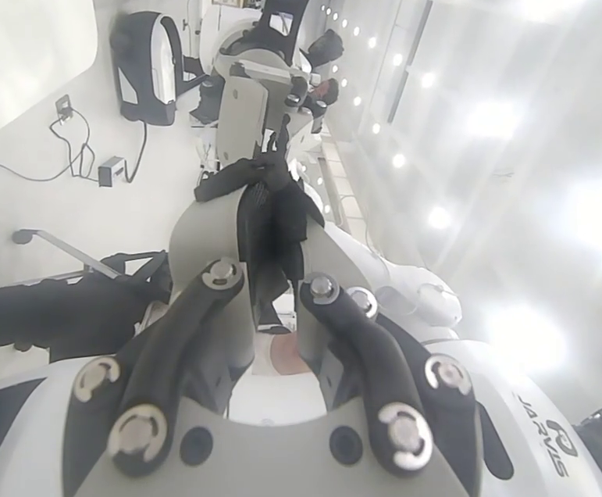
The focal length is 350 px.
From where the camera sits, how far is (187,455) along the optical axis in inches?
2.56

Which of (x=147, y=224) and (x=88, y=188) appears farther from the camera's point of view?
(x=147, y=224)

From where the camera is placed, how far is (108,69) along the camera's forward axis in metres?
1.883

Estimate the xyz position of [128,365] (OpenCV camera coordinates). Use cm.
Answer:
(-3.8, 2.5, 7.9)

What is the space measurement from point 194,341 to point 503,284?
17.216 feet

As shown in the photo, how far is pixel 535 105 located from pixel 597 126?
0.717 meters

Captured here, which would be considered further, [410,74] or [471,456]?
[410,74]

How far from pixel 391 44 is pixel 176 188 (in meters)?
4.838

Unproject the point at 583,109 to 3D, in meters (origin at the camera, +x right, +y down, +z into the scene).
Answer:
(3.040, -1.543, 3.765)

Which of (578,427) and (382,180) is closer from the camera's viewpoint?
(578,427)

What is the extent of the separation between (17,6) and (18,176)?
1340 mm

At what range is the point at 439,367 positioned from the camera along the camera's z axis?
82mm

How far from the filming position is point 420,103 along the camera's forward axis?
5580mm

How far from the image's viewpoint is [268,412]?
0.404 m

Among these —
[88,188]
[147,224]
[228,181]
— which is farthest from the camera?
[147,224]

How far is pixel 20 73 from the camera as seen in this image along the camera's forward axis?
331 mm

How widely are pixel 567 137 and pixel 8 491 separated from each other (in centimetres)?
503.4

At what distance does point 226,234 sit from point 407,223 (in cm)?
600.4

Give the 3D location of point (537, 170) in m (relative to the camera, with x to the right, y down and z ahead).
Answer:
(2.773, -0.964, 4.191)

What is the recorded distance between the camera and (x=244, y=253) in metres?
0.115

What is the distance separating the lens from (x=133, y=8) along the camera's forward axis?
2.009m

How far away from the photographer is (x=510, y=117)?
441.1cm

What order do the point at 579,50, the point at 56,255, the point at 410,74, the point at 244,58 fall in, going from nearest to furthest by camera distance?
the point at 244,58 → the point at 56,255 → the point at 579,50 → the point at 410,74
